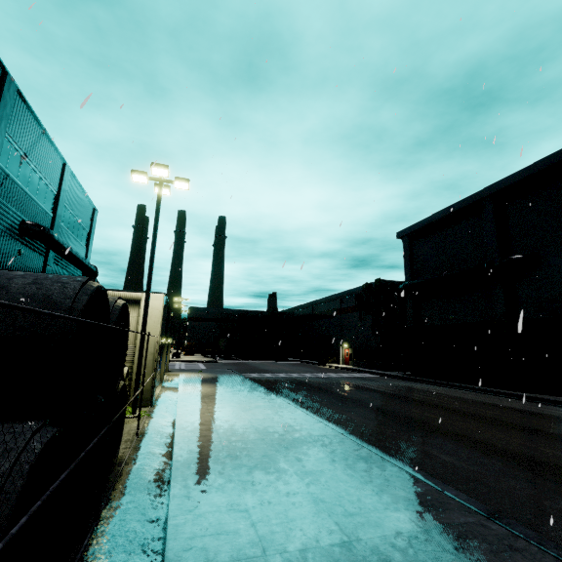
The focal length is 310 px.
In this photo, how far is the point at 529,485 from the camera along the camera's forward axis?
282 inches

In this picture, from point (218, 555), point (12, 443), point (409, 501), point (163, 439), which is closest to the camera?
point (12, 443)

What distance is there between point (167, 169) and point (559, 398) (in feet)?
82.3

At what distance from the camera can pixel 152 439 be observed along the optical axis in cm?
929

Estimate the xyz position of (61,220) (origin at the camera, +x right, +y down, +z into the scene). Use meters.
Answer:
(-16.29, -4.52, 23.05)

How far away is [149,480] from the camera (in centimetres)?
670

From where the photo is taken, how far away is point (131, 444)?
8.78 meters

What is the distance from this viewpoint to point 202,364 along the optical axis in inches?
1705

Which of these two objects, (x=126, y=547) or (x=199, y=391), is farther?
(x=199, y=391)

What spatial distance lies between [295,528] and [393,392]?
60.6ft

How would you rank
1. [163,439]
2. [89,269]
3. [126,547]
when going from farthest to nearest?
[89,269]
[163,439]
[126,547]

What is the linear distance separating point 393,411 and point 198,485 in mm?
11600

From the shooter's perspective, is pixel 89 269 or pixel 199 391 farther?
pixel 89 269

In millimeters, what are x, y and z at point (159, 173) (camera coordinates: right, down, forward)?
(-5168, -4580, 13191)

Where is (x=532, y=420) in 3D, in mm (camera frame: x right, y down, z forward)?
(11141, 6172, 14006)

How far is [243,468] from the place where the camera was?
6.94 metres

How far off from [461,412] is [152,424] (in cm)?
1397

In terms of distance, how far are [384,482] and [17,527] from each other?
246 inches

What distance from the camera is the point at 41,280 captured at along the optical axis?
3.99 metres

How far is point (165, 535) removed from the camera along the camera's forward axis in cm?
506

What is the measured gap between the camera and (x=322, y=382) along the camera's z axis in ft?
84.2

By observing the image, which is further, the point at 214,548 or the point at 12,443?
the point at 214,548

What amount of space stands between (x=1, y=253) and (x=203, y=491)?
56.1 ft
